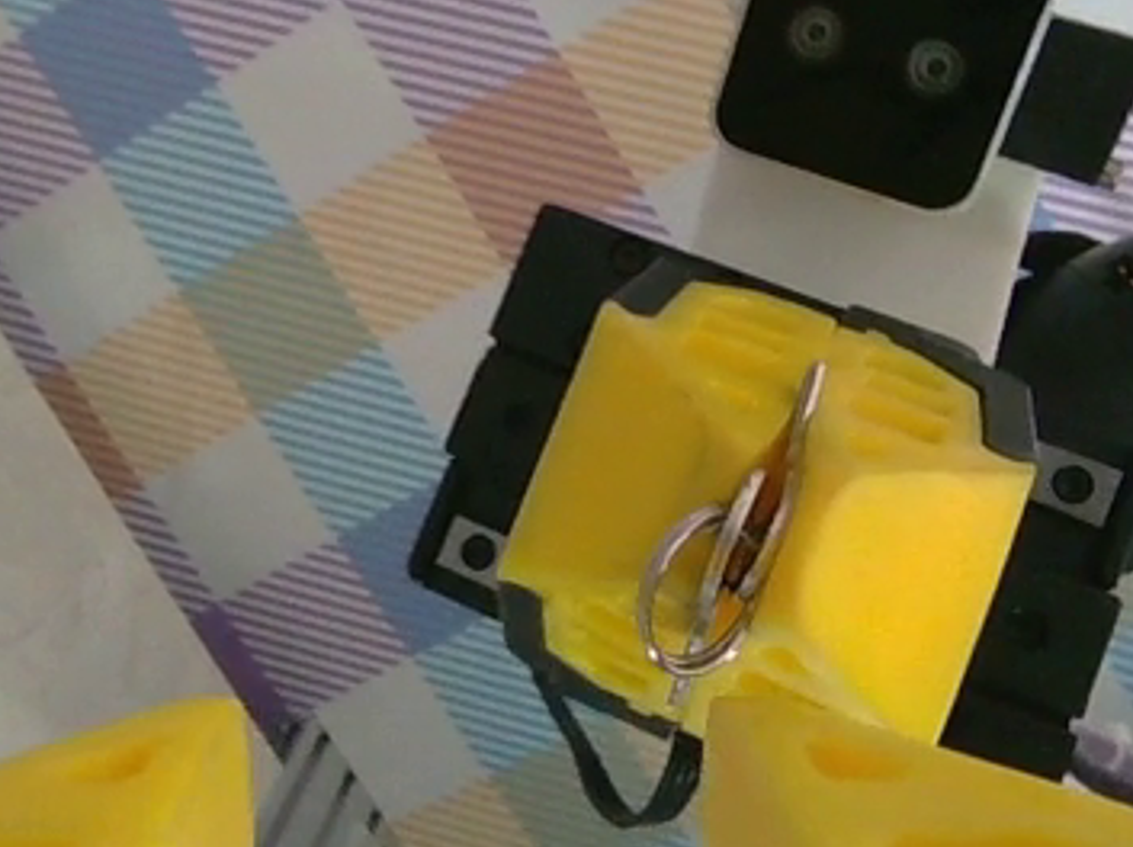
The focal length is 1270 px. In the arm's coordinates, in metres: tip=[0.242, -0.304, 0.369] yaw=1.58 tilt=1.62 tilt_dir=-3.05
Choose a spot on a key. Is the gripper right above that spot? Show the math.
Key: pixel (775, 476)
Where the gripper would land: below the image
Gap right in the image ≈ 0.008 m
Gap up in the image ≈ 0.028 m
Image right, in the arm's axes = (cos(yaw), sin(yaw)) = (cos(1.58), sin(1.58)) = (-0.009, 1.000)
Image up, in the arm's axes = (-sin(yaw), cos(yaw)) = (-1.000, -0.009)
Move = gap right × image right + gap up × image up = 0.008 × (-0.009, 1.000) + 0.028 × (-1.000, -0.009) = (-0.028, 0.008) m
New position = tip + move = (0.242, -0.304) + (-0.028, 0.008) = (0.214, -0.296) m
Length of the move = √((-0.028)² + 0.008²) = 0.029 m
Lined up (within 0.02 m)? 0.029 ≥ 0.02, so no
